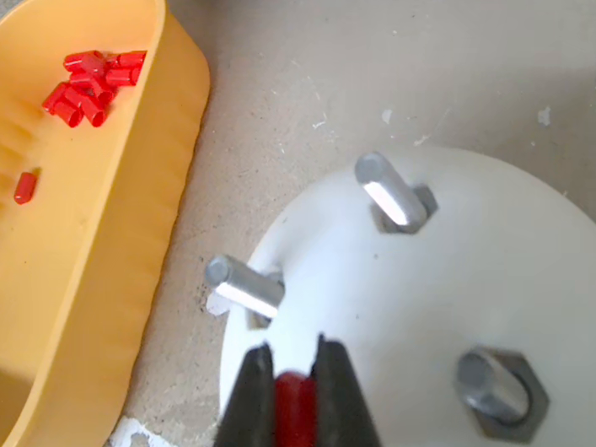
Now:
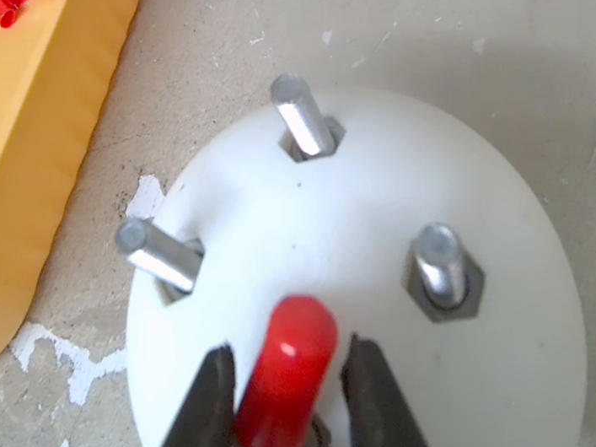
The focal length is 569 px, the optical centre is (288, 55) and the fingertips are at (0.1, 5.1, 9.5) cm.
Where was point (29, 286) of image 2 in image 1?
[124, 381]
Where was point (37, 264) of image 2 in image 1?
[129, 360]
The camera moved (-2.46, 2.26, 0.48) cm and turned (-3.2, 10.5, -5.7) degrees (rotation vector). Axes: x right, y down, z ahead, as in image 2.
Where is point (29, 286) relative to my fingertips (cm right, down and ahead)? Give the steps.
Same point in image 1: (124, 381)
Lens distortion: small, but non-square pixels can throw off triangulation
Depth ≈ 24.3 cm
Right of the camera ≈ -11.1 cm
Down from the camera ≈ 9.2 cm
From the fingertips = (right, down, depth) - fingertips = (-11.1, 9.2, 24.3) - (0.1, 5.1, 9.5) = (-11.2, 4.1, 14.8) cm
Is that point where the fingertips would close? no
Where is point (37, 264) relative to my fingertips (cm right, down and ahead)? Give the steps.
Same point in image 1: (129, 360)
Lens distortion: small, but non-square pixels can throw off triangulation
Depth ≈ 24.7 cm
Right of the camera ≈ -10.9 cm
Down from the camera ≈ 8.5 cm
From the fingertips = (right, down, depth) - fingertips = (-10.9, 8.5, 24.7) - (0.1, 5.1, 9.5) = (-11.0, 3.4, 15.2) cm
Is that point where the fingertips would close? no
